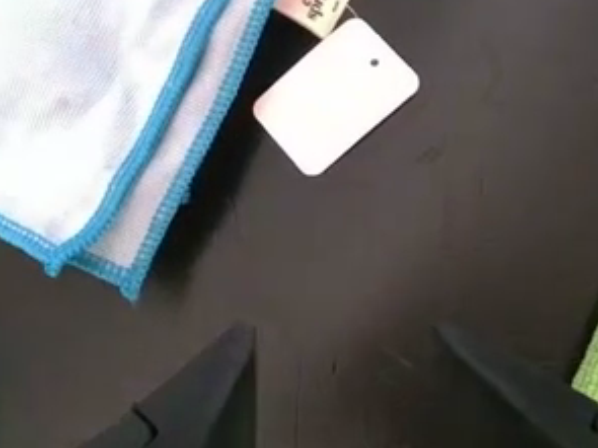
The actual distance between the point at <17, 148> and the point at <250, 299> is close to 3.5 inches.
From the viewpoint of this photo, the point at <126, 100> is 8.1 inches away.
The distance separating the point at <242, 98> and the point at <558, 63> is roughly 4.2 inches.
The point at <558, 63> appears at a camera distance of 8.7 inches.
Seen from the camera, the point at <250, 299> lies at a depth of 8.8 inches.
